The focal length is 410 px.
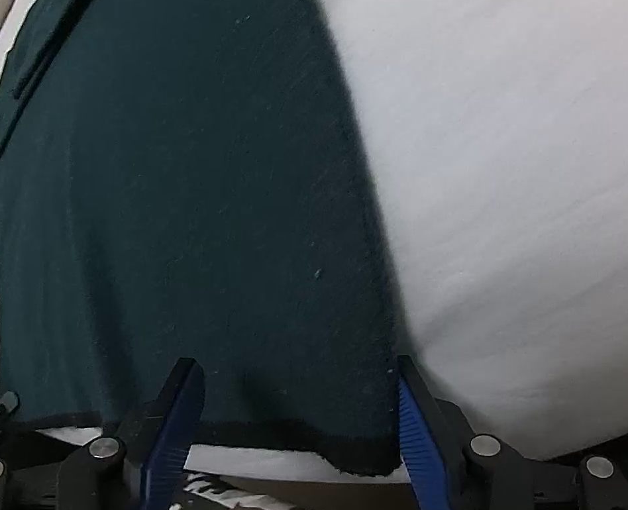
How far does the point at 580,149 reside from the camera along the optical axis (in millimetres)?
95

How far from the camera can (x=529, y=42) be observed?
10.1cm

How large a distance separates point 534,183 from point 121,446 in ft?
0.40

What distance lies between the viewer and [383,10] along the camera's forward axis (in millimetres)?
128

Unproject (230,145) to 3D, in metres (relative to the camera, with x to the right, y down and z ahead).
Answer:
(-0.035, -0.047, 0.167)

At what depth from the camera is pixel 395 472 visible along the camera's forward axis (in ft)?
0.42

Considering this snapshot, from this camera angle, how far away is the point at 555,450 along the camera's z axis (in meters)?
0.10

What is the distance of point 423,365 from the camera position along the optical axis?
4.78 inches

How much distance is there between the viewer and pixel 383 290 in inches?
5.04

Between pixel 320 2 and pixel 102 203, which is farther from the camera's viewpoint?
pixel 102 203

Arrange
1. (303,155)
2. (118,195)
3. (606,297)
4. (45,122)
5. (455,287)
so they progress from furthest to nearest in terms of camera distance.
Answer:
(45,122) > (118,195) > (303,155) > (455,287) > (606,297)

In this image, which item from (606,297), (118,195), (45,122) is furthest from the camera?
(45,122)

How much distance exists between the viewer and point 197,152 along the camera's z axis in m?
0.18

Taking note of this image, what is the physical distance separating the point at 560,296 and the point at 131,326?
0.20 meters

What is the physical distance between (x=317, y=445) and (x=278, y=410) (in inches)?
0.80

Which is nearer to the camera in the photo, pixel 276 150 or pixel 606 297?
pixel 606 297

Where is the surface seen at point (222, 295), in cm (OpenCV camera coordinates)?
(-3.8, 1.7, 16.7)

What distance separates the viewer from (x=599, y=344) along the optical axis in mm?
92

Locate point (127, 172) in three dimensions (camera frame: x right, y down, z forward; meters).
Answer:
(-0.105, -0.047, 0.211)

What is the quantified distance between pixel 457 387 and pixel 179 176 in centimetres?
15.0

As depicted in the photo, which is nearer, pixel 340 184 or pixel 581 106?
pixel 581 106

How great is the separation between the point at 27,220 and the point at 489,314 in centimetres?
38.8

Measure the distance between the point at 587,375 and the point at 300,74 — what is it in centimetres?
14.3
